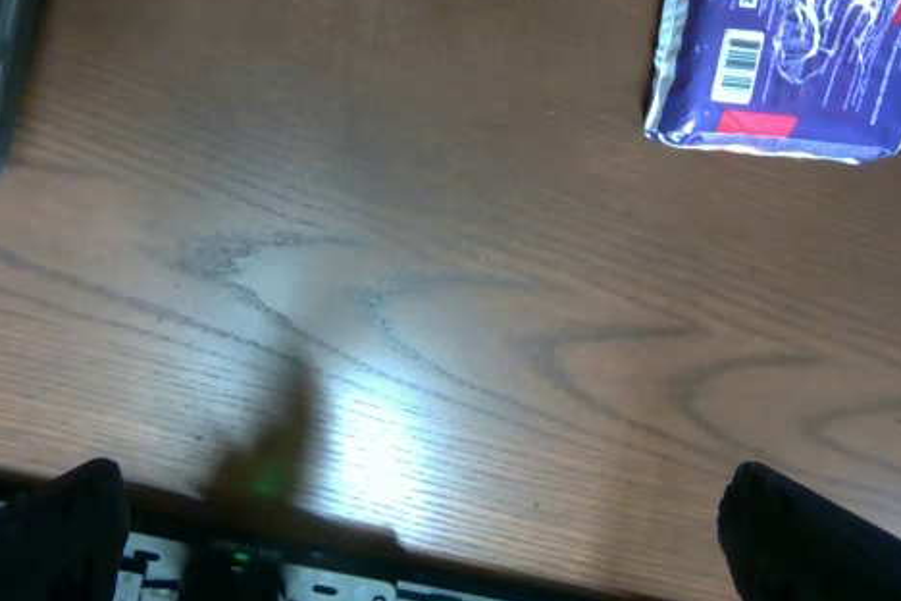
- The blue packet sideways from the fingers: how far in cm?
= 18.6 right
- Determine the axial distance between the fingertips and the blue packet. In cm, please. Leave out the unit.
= 25.3
